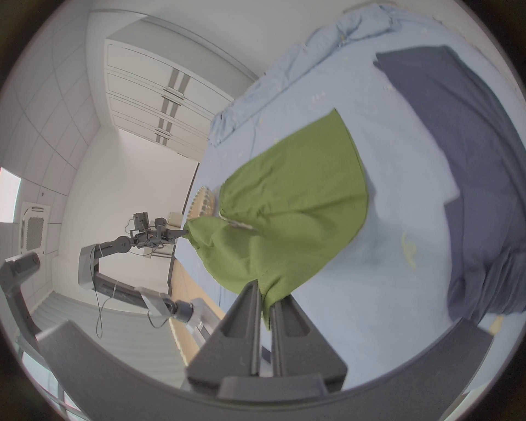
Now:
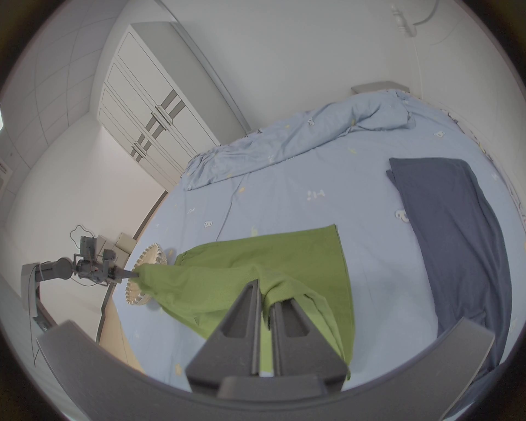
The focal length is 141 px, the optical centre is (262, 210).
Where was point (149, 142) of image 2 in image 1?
[169, 123]
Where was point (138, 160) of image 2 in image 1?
[165, 143]
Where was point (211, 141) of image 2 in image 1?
[225, 99]
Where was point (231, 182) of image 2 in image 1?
[252, 120]
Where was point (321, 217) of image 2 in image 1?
[324, 108]
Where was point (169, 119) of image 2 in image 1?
[181, 94]
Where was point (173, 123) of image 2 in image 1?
[185, 96]
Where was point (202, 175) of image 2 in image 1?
[225, 127]
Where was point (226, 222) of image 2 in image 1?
[253, 146]
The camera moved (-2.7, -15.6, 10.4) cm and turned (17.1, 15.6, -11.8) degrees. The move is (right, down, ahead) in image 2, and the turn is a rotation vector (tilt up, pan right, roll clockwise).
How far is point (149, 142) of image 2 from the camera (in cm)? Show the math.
Match in image 1: (169, 123)
Lens distortion: too large to triangulate
Estimated depth ≈ 133.3 cm
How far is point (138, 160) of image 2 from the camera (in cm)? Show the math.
Match in image 1: (165, 143)
Lens distortion: too large to triangulate
Estimated depth ≈ 165.5 cm
